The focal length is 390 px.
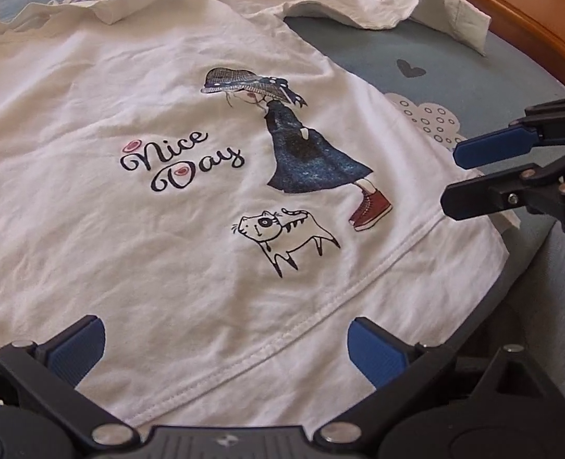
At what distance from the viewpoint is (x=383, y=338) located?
124mm

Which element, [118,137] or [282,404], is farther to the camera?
[118,137]

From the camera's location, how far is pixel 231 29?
34.7 centimetres

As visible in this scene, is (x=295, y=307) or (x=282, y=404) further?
(x=295, y=307)

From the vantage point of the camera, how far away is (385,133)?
11.58 inches

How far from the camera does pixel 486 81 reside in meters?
0.433

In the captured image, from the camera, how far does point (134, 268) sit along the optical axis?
0.181m

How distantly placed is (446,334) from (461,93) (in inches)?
12.05

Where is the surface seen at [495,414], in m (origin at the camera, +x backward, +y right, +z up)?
(-0.062, 0.043, -0.036)

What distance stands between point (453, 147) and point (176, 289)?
267mm

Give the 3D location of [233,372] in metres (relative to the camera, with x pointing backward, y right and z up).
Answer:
(-0.164, -0.021, -0.063)

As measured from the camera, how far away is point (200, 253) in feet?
0.644

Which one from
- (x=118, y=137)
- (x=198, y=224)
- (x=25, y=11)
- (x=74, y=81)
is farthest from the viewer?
(x=25, y=11)

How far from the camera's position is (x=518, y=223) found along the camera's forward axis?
27.8 cm

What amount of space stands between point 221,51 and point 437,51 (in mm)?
303

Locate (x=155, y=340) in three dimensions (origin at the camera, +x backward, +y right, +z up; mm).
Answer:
(-164, -56, -50)

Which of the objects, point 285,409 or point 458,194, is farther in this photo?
point 458,194

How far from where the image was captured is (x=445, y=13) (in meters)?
0.470

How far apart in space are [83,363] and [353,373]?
0.122m

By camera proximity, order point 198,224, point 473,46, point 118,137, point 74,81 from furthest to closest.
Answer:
point 473,46 → point 74,81 → point 118,137 → point 198,224

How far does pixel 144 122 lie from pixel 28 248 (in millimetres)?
118

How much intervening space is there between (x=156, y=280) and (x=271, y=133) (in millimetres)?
136

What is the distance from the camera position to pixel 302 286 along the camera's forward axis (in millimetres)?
199
